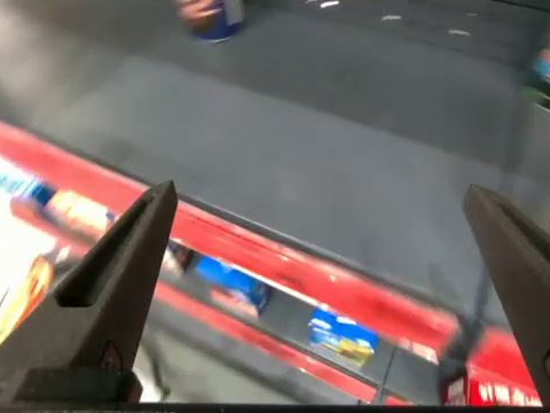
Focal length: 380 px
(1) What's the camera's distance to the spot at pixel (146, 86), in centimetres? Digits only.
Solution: 40.0
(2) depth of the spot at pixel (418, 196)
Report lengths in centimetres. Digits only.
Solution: 30.8
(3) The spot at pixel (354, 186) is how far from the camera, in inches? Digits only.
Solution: 12.6
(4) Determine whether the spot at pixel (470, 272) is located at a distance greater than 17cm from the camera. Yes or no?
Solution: Yes
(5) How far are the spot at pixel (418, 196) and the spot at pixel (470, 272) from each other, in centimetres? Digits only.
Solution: 7.2
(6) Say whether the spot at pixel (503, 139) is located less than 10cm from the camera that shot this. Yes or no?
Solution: No
